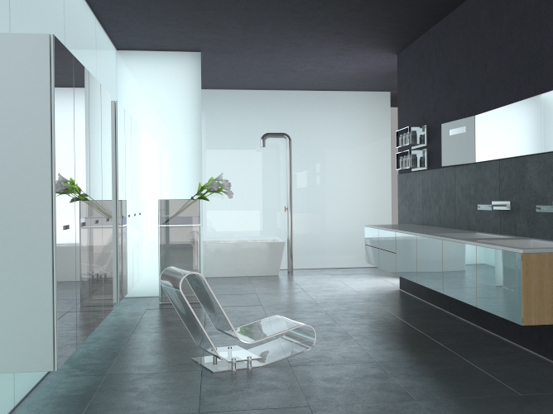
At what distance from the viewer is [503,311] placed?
5.59 metres

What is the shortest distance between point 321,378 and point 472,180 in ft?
11.2

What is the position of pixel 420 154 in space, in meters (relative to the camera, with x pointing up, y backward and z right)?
(0.74, -10.11, 2.00)

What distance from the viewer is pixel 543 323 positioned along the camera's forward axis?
17.3 feet

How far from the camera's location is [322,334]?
797 centimetres

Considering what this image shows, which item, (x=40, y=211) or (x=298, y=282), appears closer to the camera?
(x=40, y=211)

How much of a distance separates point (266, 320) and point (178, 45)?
5.44m

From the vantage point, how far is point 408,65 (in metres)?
11.0

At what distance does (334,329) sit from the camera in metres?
8.26

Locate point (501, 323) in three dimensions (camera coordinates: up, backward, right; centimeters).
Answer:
(-122, -753, 235)

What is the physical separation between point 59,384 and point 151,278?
5.36m

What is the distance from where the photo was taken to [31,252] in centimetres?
492

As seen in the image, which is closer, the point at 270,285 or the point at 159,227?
the point at 159,227

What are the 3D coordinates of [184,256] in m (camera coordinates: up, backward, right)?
(-0.71, -10.65, -1.31)

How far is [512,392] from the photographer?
17.7ft

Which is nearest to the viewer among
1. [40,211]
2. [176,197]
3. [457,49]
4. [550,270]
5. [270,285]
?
[40,211]

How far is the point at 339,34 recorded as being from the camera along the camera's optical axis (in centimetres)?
1024

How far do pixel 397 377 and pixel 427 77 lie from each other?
208 inches

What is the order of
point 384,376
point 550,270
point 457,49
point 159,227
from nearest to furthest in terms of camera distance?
point 550,270 → point 384,376 → point 457,49 → point 159,227

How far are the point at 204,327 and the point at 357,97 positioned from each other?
830 centimetres

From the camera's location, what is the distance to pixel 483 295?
236 inches

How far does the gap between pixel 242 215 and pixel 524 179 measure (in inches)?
356

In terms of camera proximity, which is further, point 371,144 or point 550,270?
point 371,144
